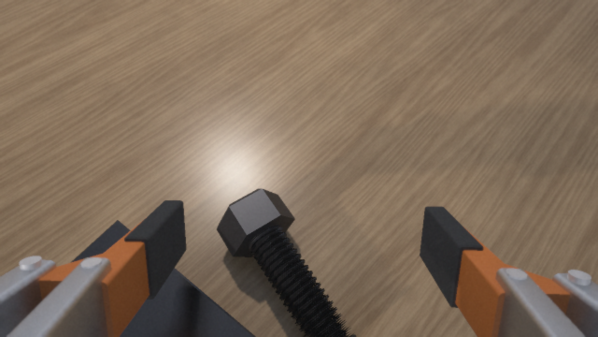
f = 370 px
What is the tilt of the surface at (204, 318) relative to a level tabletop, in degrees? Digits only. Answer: 0
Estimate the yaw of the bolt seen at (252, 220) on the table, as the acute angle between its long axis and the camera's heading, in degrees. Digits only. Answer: 38
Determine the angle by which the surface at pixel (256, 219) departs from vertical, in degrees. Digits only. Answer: 90
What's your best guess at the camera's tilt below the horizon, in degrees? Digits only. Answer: 58
